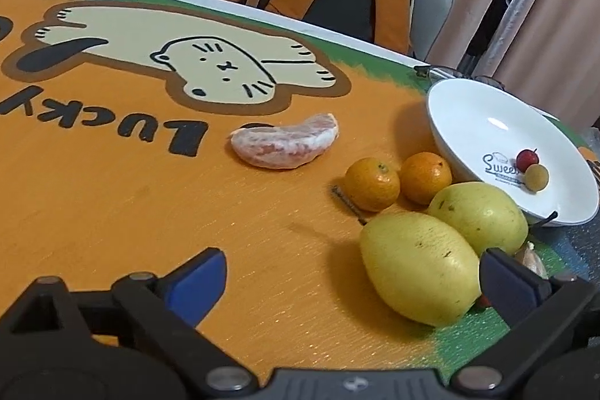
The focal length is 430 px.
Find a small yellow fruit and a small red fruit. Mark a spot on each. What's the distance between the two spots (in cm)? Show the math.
Small yellow fruit: at (369, 184), depth ≈ 29.5 cm
Small red fruit: at (526, 158), depth ≈ 41.6 cm
Gap in the image plane ≈ 16.7 cm
Depth gap = 41.6 - 29.5 = 12.1 cm
Straight-line distance = √(gap in the image plane² + depth gap²) = √(16.7² + 12.1²) = 20.6 cm
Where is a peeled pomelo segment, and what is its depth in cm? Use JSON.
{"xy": [276, 148], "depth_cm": 29.8}
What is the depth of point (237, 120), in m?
0.337
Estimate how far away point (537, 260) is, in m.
0.300
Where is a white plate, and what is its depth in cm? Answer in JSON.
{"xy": [481, 124], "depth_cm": 45.0}
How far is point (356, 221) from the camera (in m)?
0.301
